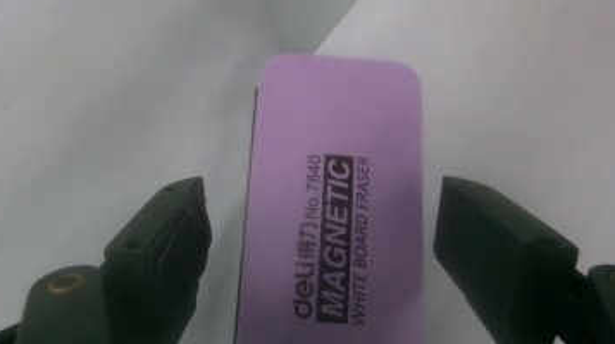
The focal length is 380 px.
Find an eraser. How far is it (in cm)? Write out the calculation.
Location: (329, 322)
Endpoints: (247, 220), (421, 220)
Apparent span = 421 - 247 = 174 px
True span ≈ 5.0 cm
Distance = focal length × true span / apparent span = 380 × 5.0 / 174 = 10.9 cm
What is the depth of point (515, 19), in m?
0.155
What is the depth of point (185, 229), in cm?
8.1
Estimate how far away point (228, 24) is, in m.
0.149
